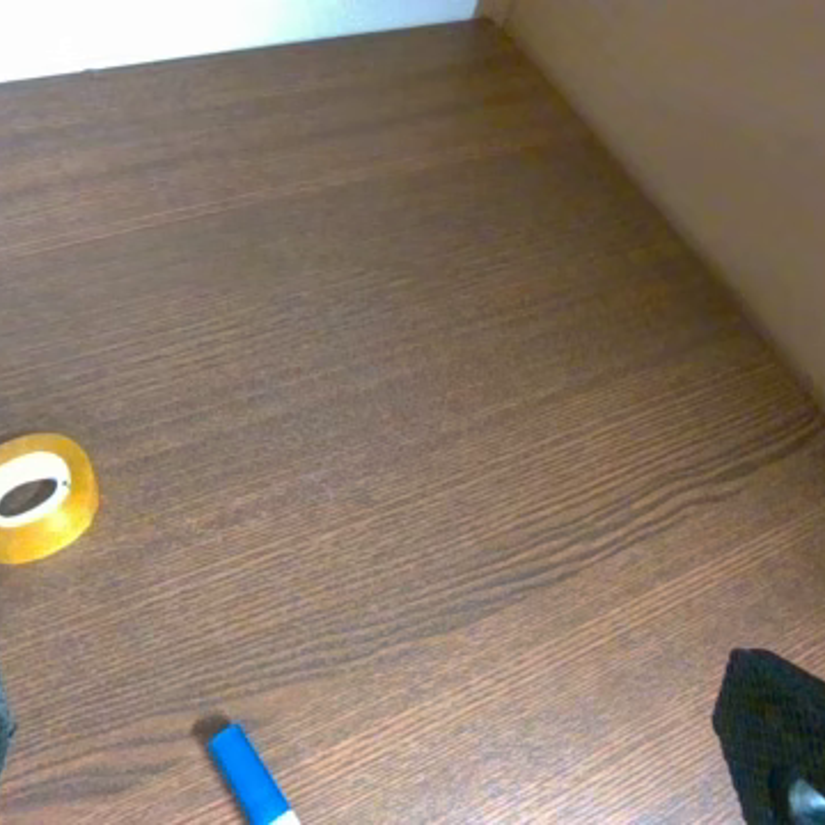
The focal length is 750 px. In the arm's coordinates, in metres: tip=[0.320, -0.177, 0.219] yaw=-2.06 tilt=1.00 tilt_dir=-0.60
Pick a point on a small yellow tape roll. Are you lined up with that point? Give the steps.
Small yellow tape roll: pixel (19, 537)
Where the gripper would land if lowered straight down: (263, 813)
Gap right in the picture ~ -0.111 m
Gap up in the picture ~ 0.098 m
Picture right, in the arm's axes = (cos(yaw), sin(yaw)) = (cos(-2.06), sin(-2.06)) = (-0.470, -0.883)
Picture up, in the arm's axes = (-sin(yaw), cos(yaw)) = (0.883, -0.470)
Move = gap right * picture right + gap up * picture up = -0.111 * (-0.470, -0.883) + 0.098 * (0.883, -0.470) = (0.139, 0.052) m
Goal = tip + move = (0.320, -0.177) + (0.139, 0.052) = (0.459, -0.125) m
Length of the move = sqrt(0.139**2 + 0.052**2) = 0.148 m
Lined up (within 0.02 m)? 0.148 >= 0.02, so no
